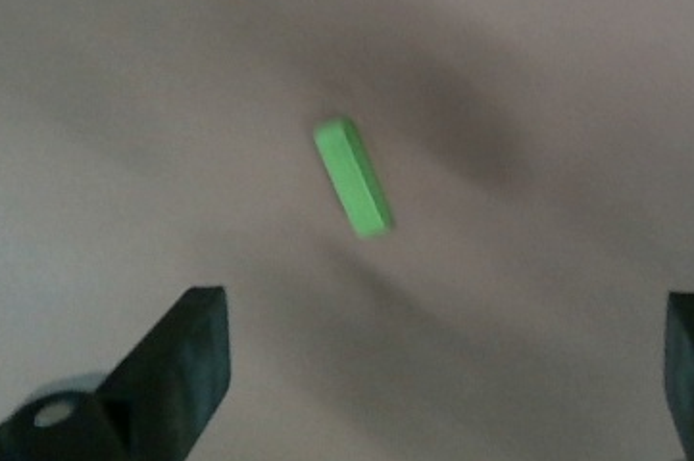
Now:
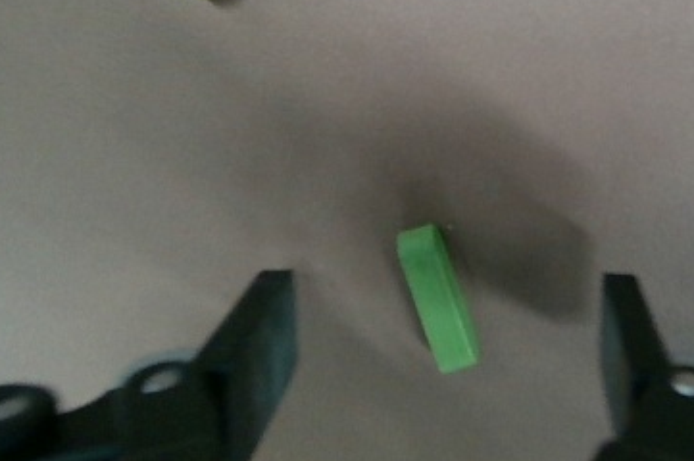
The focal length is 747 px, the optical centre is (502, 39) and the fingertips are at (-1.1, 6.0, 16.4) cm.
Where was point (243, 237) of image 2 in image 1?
[175, 128]
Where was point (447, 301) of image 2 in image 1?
[360, 181]
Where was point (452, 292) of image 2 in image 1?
[364, 174]
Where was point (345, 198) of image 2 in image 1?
[270, 99]
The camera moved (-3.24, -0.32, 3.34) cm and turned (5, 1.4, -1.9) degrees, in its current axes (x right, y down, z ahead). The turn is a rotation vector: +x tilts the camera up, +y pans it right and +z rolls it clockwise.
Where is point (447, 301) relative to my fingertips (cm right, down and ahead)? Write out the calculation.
In image 1: (360, 181)
Lens distortion: small
With the camera's turn undone = (360, 181) rotated by (-5, -1.4, 1.9) degrees = (332, 245)
Disparity in x = 332 − 447 = -115 px
Pixels from centre = 332 − 502 = -170 px
Depth = (focal length × move right − pixels from centre × move ahead) ÷ disparity = (747 × (-3.24) − (-170) × 3.34) ÷ (-115) = (-2420.28 − (-567.8)) ÷ (-115) = -1852.48 ÷ (-115) = 16.1 cm
Right of the camera = (x − centre x) × depth ÷ focal length = (447 − 502) × 16.1 ÷ 747 = -1.2 cm
Down from the camera = (y − centre y) × depth ÷ focal length = (301 − 39) × 16.1 ÷ 747 = 5.6 cm
Offset = (right, down, depth) − fingertips = (-1.2, 5.6, 16.1) − (-1.1, 6.0, 16.4) = (-0.1, -0.4, -0.3) cm
Would the fingertips close on that exact spot? yes
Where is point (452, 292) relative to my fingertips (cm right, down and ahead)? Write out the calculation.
In image 1: (364, 174)
Lens distortion: small
With the camera's turn undone = (364, 174) rotated by (-5, -1.4, 1.9) degrees = (336, 238)
Disparity in x = 336 − 452 = -116 px
Pixels from centre = 336 − 502 = -166 px
Depth = (focal length × move right − pixels from centre × move ahead) ÷ disparity = (747 × (-3.24) − (-166) × 3.34) ÷ (-116) = (-2420.28 − (-554.44)) ÷ (-116) = -1865.84 ÷ (-116) = 16.1 cm
Right of the camera = (x − centre x) × depth ÷ focal length = (452 − 502) × 16.1 ÷ 747 = -1.1 cm
Down from the camera = (y − centre y) × depth ÷ focal length = (292 − 39) × 16.1 ÷ 747 = 5.5 cm
Offset = (right, down, depth) − fingertips = (-1.1, 5.5, 16.1) − (-1.1, 6.0, 16.4) = (0.0, -0.5, -0.3) cm
Would the fingertips close on that exact spot? yes
